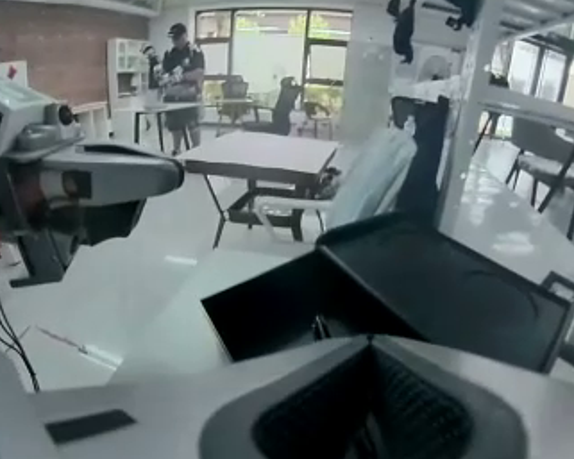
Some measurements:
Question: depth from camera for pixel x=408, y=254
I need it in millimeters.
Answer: 266 millimeters.

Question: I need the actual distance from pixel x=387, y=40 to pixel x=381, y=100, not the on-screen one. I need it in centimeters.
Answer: 106.2 centimeters.

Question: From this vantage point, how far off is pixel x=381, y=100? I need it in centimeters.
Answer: 411.8 centimeters.

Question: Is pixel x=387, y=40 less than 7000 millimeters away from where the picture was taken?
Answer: Yes.

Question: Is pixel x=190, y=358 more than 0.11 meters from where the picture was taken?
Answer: Yes.

